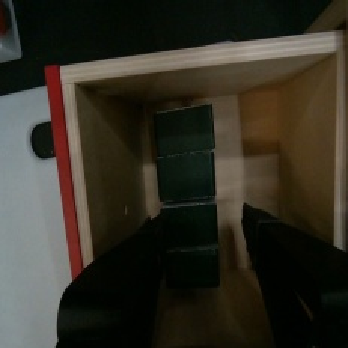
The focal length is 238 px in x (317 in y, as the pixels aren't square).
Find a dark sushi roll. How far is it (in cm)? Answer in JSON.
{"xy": [188, 166], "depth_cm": 13.3}
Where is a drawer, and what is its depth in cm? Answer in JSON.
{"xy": [91, 91], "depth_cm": 11.3}
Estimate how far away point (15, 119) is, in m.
0.197
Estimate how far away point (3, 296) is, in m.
0.212
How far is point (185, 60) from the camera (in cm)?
9.7
